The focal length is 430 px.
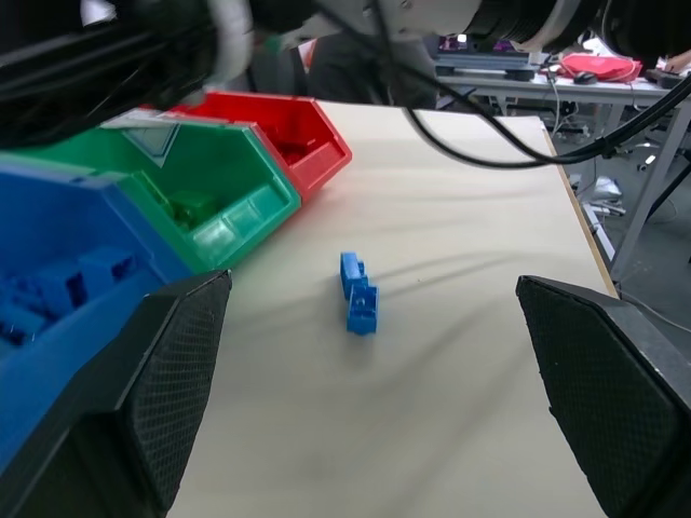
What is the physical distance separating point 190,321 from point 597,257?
298mm

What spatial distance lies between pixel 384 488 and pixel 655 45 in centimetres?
24.4

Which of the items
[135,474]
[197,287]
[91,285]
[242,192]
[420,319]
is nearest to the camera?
[135,474]

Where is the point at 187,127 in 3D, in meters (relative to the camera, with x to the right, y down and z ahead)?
(-0.107, -0.092, 0.291)

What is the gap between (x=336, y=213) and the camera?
13.47 inches

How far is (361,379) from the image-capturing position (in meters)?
0.192

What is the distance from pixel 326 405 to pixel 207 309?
0.356 ft

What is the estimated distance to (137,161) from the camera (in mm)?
316

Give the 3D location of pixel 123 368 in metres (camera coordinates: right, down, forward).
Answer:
(-0.032, 0.015, 0.061)

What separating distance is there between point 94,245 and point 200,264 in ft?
0.160

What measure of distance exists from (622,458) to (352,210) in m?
0.293

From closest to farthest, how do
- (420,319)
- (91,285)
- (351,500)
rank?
(351,500) < (91,285) < (420,319)

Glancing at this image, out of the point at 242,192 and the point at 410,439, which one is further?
the point at 242,192

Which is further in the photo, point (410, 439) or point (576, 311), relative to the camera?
point (410, 439)

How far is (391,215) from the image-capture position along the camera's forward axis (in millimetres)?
339

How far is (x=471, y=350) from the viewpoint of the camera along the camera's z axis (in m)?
0.210

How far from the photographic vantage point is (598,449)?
0.230 ft

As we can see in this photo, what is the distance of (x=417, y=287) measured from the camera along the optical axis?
0.255 metres

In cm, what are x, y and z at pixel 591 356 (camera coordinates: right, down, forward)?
(4.3, 1.7, 7.3)

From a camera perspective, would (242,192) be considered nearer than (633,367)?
No

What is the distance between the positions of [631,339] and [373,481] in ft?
0.365

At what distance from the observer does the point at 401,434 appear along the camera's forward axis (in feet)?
0.547

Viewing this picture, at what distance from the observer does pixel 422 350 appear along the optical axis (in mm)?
209
